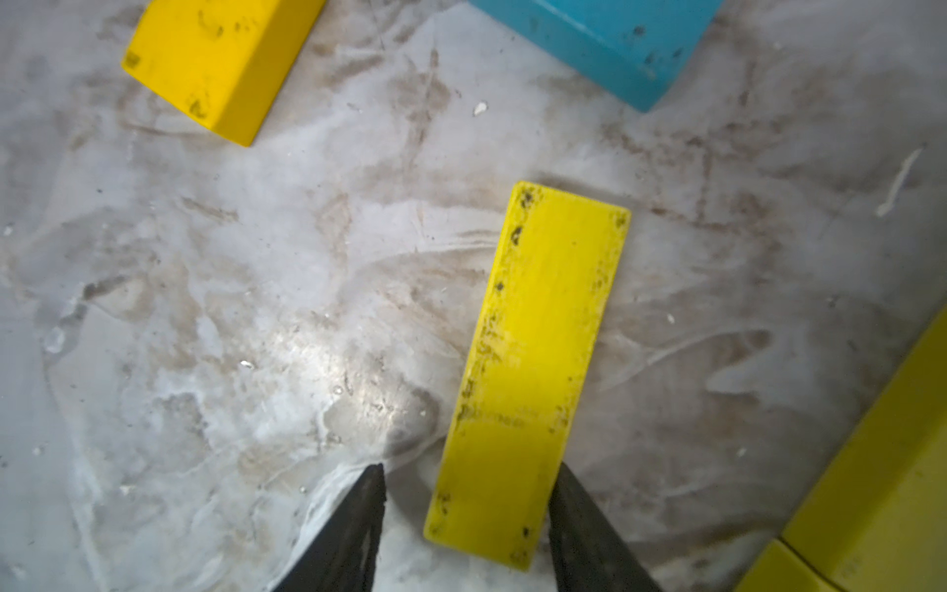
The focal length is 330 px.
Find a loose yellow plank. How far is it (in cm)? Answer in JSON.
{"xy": [533, 368], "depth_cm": 8.3}
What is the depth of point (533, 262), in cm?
8.1
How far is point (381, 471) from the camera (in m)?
0.092
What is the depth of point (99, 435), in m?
0.108
